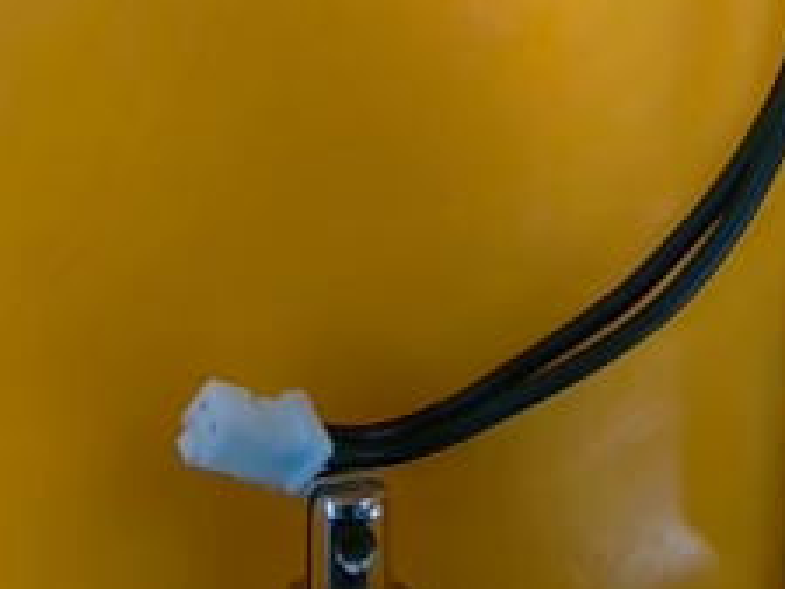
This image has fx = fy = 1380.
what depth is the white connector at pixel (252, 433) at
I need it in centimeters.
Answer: 9.6 centimeters
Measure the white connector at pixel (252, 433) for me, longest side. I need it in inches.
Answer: 0.4 inches
